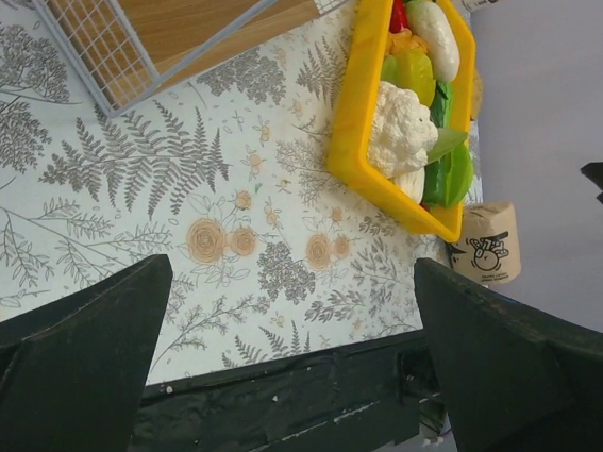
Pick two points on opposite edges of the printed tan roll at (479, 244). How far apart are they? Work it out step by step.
Physical size ≈ 10.0 cm
Opposite edges: (450, 247), (518, 241)
Apparent size = √((518 - 450)² + (247 - 241)²) = 68 px
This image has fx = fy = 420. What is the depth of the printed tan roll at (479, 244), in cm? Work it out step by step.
Distance = focal length · physical size / apparent size = 420 · 10.0 / 68 = 61.8 cm
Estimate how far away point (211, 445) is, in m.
0.35
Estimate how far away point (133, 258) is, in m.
0.32
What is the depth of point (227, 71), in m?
0.40
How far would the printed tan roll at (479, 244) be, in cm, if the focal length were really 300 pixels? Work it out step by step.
Distance = focal length · physical size / apparent size = 300 · 10.0 / 68 = 44.1 cm
